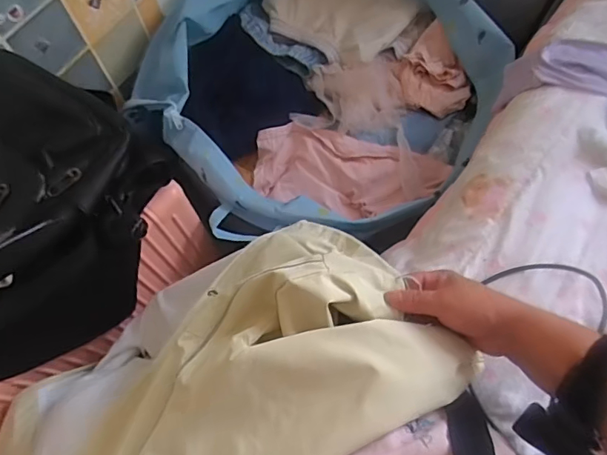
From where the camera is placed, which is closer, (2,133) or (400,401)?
(400,401)

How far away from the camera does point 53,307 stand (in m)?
0.625

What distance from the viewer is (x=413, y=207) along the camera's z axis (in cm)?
72.5

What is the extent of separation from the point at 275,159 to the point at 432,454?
59.3 centimetres

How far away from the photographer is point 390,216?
72.7 cm

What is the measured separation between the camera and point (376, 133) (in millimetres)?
875

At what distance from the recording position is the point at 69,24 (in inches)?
28.95

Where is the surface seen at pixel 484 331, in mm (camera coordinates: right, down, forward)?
(152, 87, 419)

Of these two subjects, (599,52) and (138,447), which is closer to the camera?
(138,447)

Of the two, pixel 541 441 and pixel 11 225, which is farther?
pixel 11 225

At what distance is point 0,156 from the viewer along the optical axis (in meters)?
0.568

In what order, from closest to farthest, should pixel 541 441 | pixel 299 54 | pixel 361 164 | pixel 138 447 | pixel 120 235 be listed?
pixel 541 441, pixel 138 447, pixel 120 235, pixel 361 164, pixel 299 54

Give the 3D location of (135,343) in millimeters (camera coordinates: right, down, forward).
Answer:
(-221, 152, 672)

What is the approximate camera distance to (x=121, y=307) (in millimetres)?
708

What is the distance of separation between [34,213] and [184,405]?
0.288m

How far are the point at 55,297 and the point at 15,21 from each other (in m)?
0.370

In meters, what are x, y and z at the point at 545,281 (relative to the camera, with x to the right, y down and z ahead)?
(0.262, 0.058, 0.535)

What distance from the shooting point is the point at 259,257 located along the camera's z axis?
0.567 metres

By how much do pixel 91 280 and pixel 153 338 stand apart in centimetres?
10.8

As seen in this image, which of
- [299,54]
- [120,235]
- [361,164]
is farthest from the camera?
[299,54]

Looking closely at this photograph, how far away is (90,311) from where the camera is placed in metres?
0.674

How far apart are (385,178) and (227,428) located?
0.508 meters

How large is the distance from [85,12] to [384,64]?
0.506 metres
